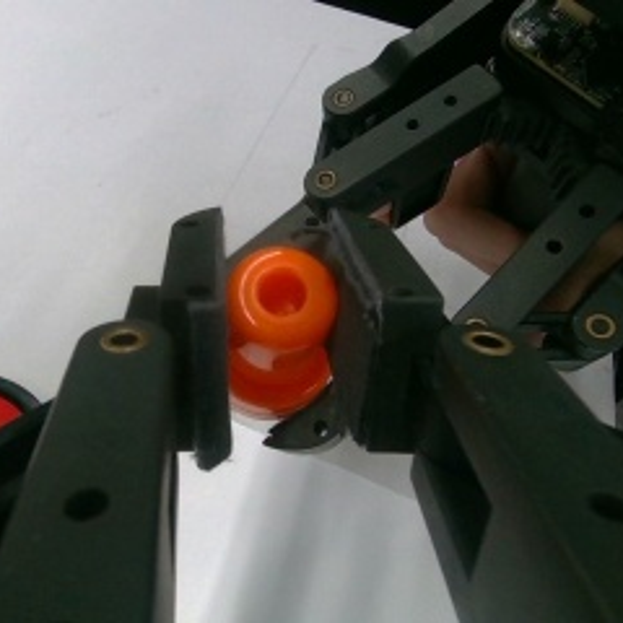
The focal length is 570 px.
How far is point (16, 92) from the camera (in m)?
0.32
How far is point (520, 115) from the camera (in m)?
0.13
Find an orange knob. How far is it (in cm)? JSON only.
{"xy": [284, 302], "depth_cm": 10.5}
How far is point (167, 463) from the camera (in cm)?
6.4
